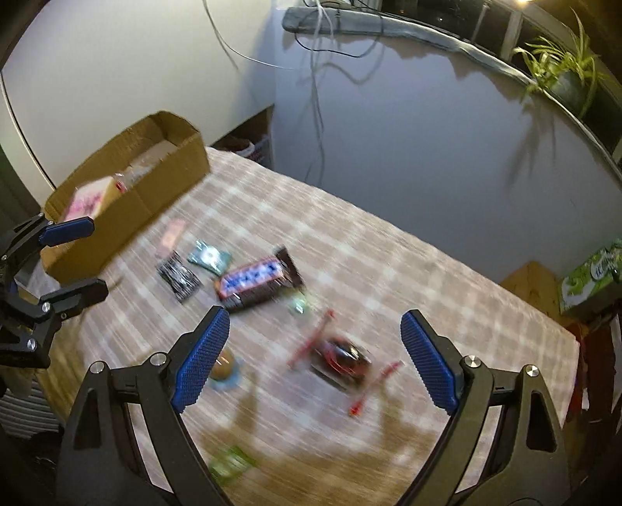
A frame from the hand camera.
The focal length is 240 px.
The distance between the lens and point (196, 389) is 6.9cm.
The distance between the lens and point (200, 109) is 44.7cm.
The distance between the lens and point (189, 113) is 42.7cm.
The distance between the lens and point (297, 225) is 25.0cm.
